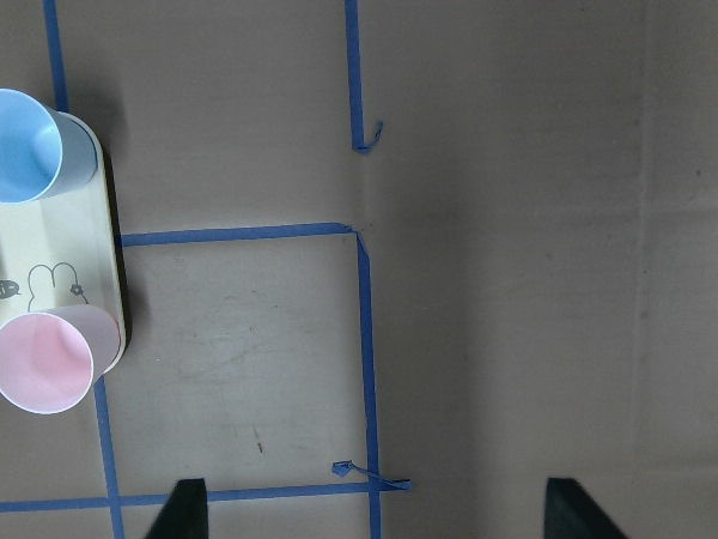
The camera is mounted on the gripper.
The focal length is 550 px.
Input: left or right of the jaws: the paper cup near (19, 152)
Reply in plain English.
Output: The paper cup near (19, 152) is positioned to the gripper's left.
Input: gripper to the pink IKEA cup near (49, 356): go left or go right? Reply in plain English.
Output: With the gripper as reference, the pink IKEA cup near (49, 356) sits to the left.
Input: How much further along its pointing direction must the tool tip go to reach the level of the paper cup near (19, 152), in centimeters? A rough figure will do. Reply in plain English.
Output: Depth-wise, along the approach, the paper cup near (19, 152) lies in front of the fingers by 30 cm.
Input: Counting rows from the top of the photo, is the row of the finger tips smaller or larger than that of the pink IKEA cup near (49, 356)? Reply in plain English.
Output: The row number is larger for the finger tips.
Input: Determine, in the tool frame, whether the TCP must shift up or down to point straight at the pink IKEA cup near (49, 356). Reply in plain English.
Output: In the gripper's own frame, the vertical direction toward the pink IKEA cup near (49, 356) is down.
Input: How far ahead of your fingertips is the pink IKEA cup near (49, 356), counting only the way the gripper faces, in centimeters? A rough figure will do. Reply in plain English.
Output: To be level with the pink IKEA cup near (49, 356), the gripper must still advance 30 cm.
